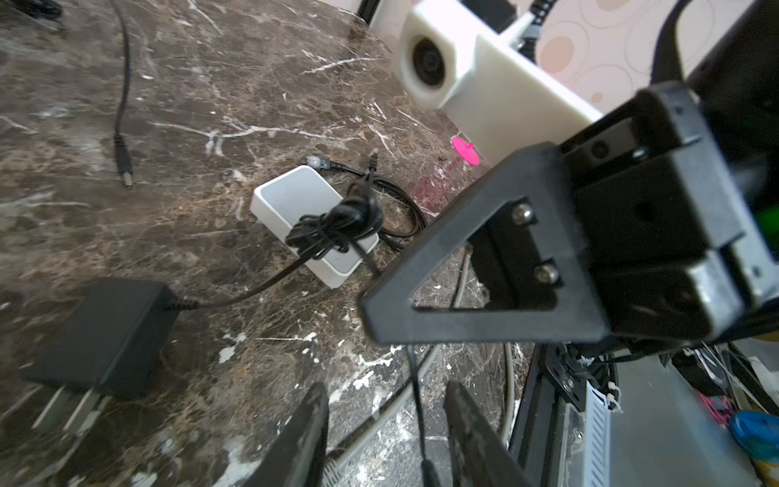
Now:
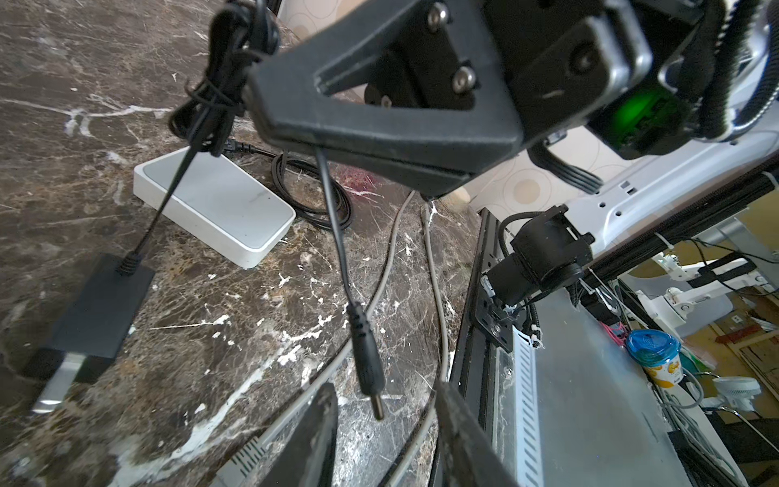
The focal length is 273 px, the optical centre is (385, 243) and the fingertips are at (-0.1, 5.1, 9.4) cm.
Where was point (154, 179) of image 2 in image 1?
[268, 201]
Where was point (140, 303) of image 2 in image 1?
[250, 313]
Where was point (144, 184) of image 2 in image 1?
[261, 205]
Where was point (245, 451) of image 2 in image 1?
[325, 473]
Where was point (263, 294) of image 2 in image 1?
[344, 315]
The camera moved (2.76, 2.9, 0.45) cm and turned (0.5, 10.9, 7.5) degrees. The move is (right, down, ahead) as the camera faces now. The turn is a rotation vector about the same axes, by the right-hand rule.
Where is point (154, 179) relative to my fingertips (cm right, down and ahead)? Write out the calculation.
Same point in image 1: (268, 201)
Lens distortion: small
With the camera's turn undone = (268, 201) rotated by (-0.5, -10.9, -7.5) degrees = (195, 220)
Disparity in x = 195 - 154 = 41 px
Pixels from centre = 195 - 385 = -190 px
Depth = (focal length * move right - pixels from centre * move ahead) / disparity = (273 * 2.76 - (-190) * 0.45) / 41 = (753.48 - (-85.5)) / 41 = 838.98 / 41 = 20.5 cm
Right of the camera ~ -17.4 cm
Down from the camera ~ -4.4 cm
Offset = (right, down, depth) - fingertips = (-17.4, -4.4, 20.5) - (-0.1, 5.1, 9.4) = (-17.3, -9.5, 11.1) cm
Would the fingertips close on that exact spot? no
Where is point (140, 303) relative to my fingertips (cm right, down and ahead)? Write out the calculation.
Same point in image 1: (250, 313)
Lens distortion: small
With the camera's turn undone = (250, 313) rotated by (-0.5, -10.9, -7.5) degrees = (190, 347)
Disparity in x = 190 - 140 = 50 px
Pixels from centre = 190 - 385 = -195 px
Depth = (focal length * move right - pixels from centre * move ahead) / disparity = (273 * 2.76 - (-195) * 0.45) / 50 = (753.48 - (-87.75)) / 50 = 841.23 / 50 = 16.8 cm
Right of the camera ~ -15.1 cm
Down from the camera ~ 3.5 cm
Offset = (right, down, depth) - fingertips = (-15.1, 3.5, 16.8) - (-0.1, 5.1, 9.4) = (-15.0, -1.6, 7.4) cm
Would the fingertips close on that exact spot? no
